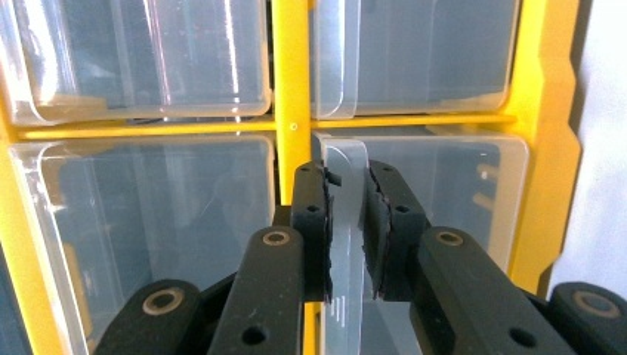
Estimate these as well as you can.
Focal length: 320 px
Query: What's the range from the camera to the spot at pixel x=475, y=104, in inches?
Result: That's 5.0 in.
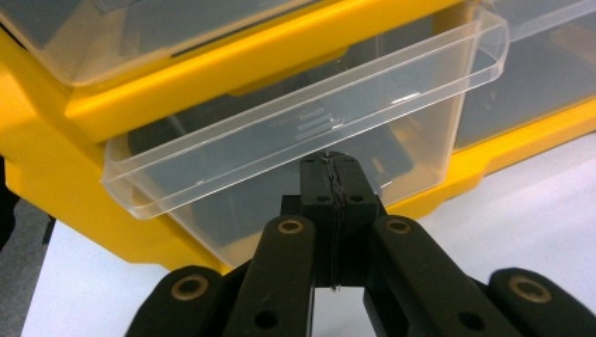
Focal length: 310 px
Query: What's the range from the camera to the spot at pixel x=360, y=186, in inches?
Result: That's 3.4 in.
